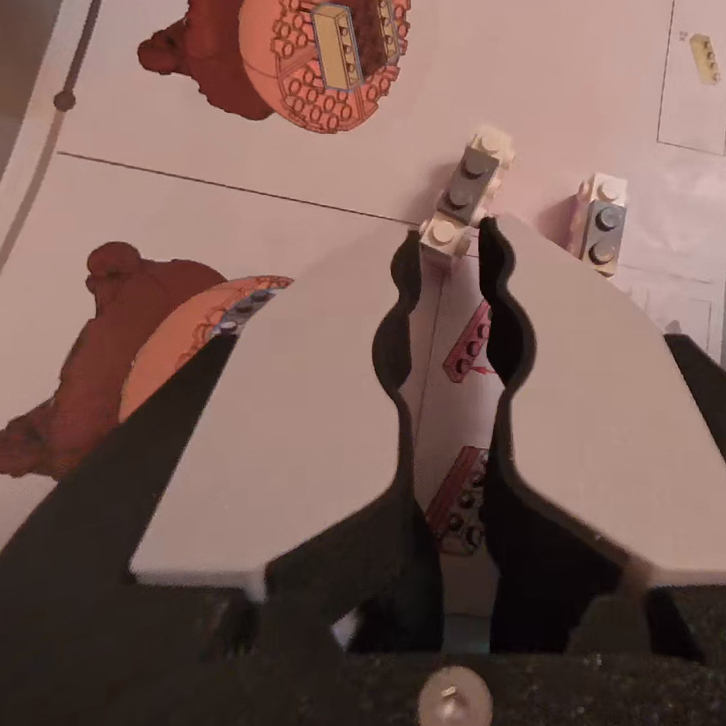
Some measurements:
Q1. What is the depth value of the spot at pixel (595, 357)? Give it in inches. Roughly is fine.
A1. about 3 in

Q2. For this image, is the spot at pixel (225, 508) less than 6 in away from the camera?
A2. yep

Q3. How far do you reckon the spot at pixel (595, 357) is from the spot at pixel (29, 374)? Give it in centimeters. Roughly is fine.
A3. about 12 cm

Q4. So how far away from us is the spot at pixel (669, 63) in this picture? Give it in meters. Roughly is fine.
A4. about 0.15 m

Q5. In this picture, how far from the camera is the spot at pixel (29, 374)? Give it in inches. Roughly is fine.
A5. about 6 in

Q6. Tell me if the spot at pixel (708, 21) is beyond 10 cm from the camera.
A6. yep

